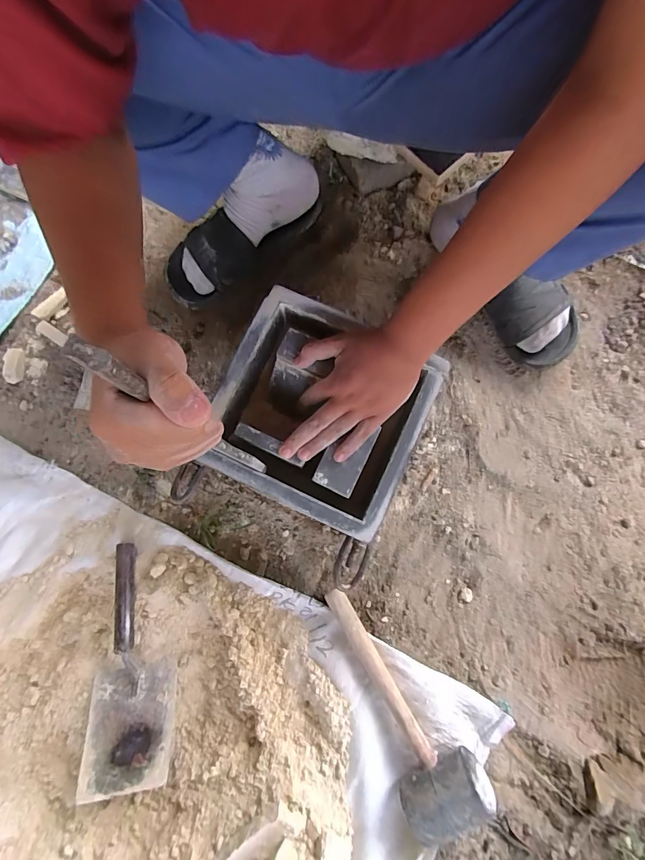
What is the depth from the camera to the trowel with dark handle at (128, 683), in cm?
50.8
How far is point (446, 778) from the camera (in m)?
0.446
